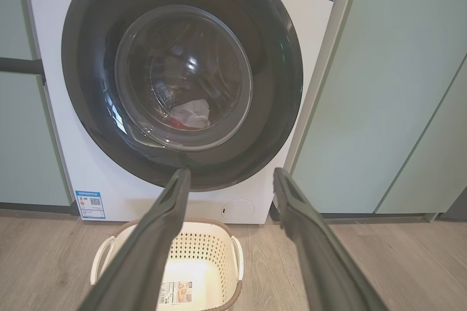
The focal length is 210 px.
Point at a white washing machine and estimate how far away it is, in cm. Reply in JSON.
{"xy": [178, 74], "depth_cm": 49.3}
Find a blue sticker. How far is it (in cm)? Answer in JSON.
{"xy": [90, 203], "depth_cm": 62.9}
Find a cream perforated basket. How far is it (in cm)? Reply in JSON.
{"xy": [205, 255], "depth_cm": 61.2}
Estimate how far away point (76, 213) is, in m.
0.672
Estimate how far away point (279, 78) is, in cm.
46.4
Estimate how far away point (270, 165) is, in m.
0.635
